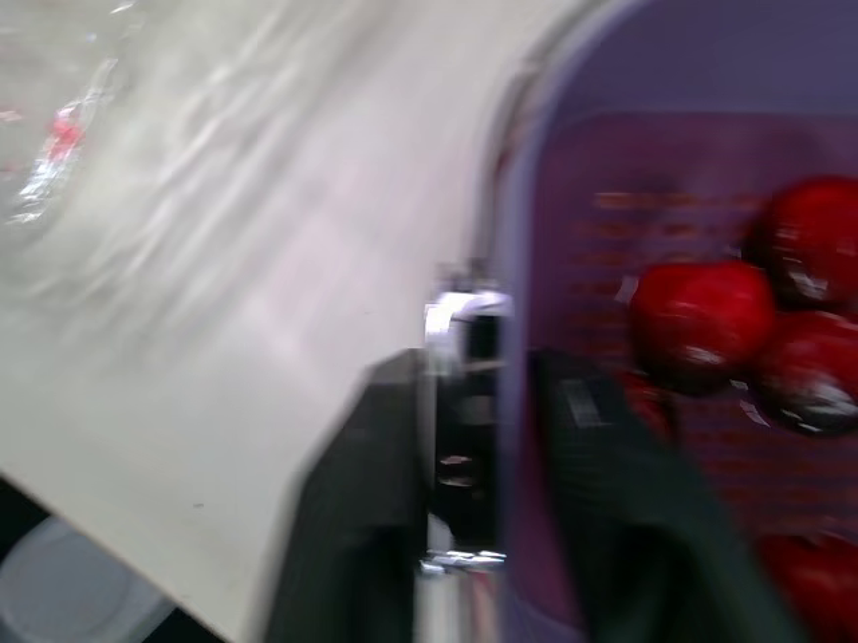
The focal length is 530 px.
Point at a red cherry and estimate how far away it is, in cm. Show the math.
Pixel: (701, 318)
Opposite edges: (631, 332), (773, 324)
Size in the image = sqrt((773 - 631)**2 + (332 - 324)**2) = 142 px
Actual size ~ 2.8 cm
Distance from the camera = focal length * actual size / size in the image = 530 * 2.8 / 142 = 10.5 cm
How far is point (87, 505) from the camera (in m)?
0.161
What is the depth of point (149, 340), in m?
0.159
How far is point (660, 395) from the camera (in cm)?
11.7
